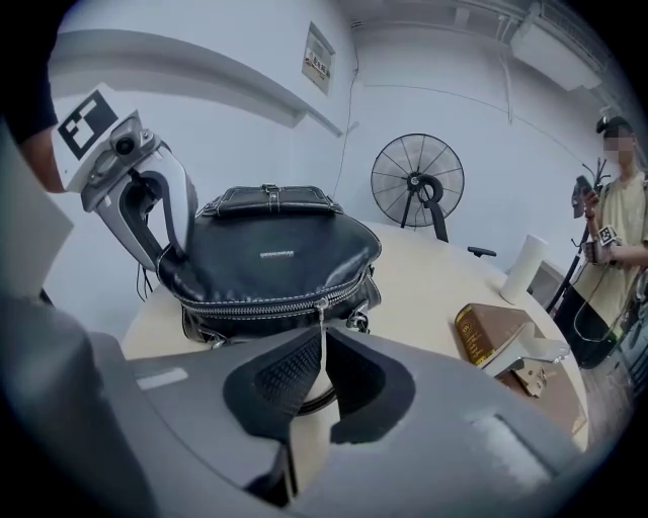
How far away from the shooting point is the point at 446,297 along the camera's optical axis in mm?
246

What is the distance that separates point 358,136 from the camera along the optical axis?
1313 mm

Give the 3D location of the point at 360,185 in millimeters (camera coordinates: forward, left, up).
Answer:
(1461, -369, 698)

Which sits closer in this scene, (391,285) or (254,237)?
(254,237)

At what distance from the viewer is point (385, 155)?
993 mm

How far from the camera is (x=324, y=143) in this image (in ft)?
4.029

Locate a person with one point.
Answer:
(621, 223)

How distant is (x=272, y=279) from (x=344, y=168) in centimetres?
162.1

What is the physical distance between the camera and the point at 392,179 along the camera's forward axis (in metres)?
1.099

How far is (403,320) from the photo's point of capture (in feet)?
0.651

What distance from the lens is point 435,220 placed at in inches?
25.99

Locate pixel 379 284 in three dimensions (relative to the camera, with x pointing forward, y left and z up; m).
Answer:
(0.273, -0.102, -0.058)

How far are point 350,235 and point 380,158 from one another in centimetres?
112.3

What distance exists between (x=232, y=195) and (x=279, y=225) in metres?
0.110

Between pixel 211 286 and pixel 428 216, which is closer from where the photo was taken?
pixel 211 286

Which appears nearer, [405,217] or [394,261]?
[394,261]

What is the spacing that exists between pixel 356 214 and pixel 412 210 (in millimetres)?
565

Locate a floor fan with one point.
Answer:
[417,182]

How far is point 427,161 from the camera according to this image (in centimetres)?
95.7
